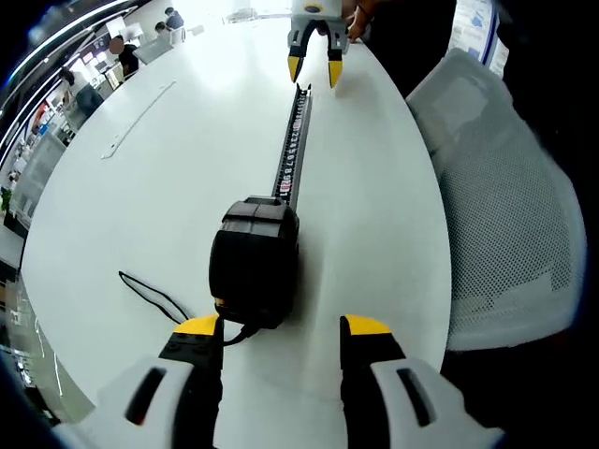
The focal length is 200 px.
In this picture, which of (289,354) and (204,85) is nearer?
(289,354)

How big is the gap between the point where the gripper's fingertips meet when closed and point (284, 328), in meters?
0.05

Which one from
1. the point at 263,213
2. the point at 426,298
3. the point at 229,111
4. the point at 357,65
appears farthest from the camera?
the point at 357,65

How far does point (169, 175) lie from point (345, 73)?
423 millimetres

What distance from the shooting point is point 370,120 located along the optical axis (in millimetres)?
261

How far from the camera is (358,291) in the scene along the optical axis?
16.5 centimetres

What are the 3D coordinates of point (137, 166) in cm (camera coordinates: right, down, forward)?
(-24.7, -9.9, 23.7)

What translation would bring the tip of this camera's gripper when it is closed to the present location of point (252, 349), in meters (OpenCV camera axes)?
(-0.037, 0.047, 0.030)

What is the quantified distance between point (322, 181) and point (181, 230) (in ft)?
0.54

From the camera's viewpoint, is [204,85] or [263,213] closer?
[263,213]

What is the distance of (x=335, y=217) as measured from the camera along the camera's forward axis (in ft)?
0.64

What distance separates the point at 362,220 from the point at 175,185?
8.81 inches

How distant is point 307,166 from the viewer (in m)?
0.22

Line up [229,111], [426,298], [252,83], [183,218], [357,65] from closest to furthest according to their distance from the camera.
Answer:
[426,298] → [183,218] → [229,111] → [252,83] → [357,65]

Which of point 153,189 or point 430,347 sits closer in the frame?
point 430,347

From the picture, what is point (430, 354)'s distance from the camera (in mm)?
133

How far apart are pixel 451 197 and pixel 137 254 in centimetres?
43.1

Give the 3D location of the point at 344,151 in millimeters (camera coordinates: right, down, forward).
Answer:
(68, -97, 231)

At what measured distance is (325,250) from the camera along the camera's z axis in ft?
0.59

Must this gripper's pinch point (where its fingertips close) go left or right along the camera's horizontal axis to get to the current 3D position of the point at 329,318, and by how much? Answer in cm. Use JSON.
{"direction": "right", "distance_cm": 3.0}

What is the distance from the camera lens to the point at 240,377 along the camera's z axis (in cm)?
13.4

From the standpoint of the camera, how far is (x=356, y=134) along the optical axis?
9.67 inches

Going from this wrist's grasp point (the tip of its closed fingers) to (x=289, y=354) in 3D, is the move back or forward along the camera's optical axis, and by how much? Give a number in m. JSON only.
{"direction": "forward", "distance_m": 0.029}

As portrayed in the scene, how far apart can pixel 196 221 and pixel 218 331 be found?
137mm

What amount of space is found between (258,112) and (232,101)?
0.237ft

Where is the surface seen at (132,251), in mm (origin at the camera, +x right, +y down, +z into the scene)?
(-190, 29, 182)

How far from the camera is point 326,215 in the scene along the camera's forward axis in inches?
7.70
